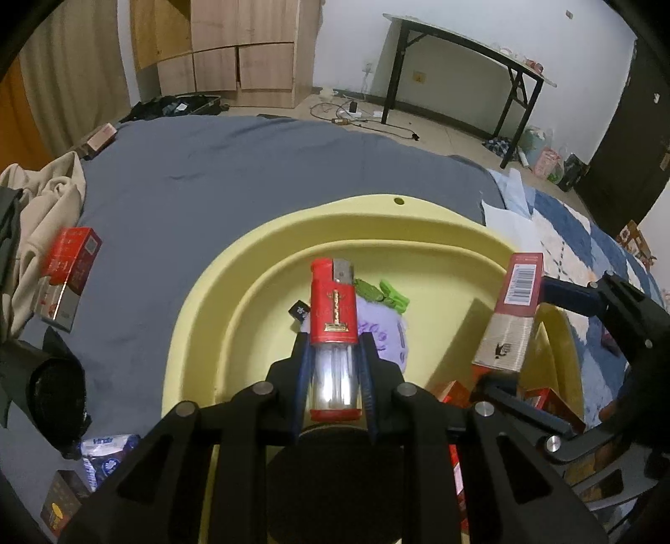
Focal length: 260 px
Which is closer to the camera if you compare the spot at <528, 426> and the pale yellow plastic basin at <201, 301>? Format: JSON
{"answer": "spot at <528, 426>"}
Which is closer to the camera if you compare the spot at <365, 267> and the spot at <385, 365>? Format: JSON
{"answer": "spot at <385, 365>"}
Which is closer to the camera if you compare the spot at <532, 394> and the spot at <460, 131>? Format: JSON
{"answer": "spot at <532, 394>"}
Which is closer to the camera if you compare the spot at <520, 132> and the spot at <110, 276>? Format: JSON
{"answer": "spot at <110, 276>"}
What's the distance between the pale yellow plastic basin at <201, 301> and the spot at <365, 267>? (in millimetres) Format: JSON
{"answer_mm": 97}
